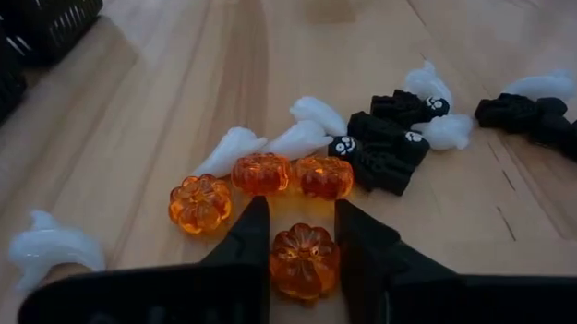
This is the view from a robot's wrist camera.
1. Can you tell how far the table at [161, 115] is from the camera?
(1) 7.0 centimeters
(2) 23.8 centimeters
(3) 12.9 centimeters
(3)
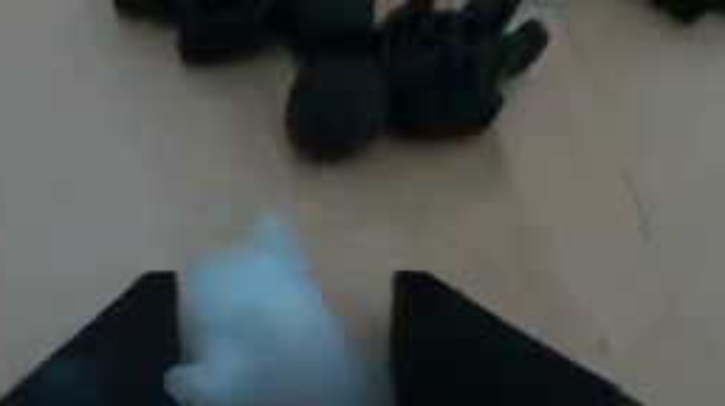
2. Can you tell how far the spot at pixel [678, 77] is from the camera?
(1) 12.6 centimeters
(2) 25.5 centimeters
(1)
